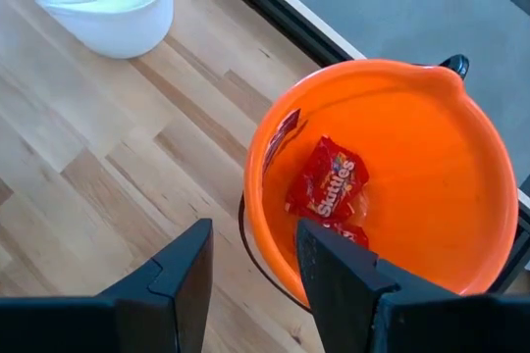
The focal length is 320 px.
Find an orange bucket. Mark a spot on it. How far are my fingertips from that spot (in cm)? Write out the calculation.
Where the fingertips would meet: pixel (260, 230), depth ≈ 10.9 cm
Orange bucket: pixel (381, 177), depth ≈ 30.1 cm
Ahead = object depth − fingertip depth = 30.1 − 10.9 = 19.2 cm
Right of the fingertips ≈ 13.4 cm
Down from the fingertips ≈ -1.7 cm
Total distance = √(ahead² + right² + down²) = √(19.2² + 13.4² + (-1.7)²) = 23.5 cm
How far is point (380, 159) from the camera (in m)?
0.290
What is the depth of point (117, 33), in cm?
28.2
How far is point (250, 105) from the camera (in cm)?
34.0
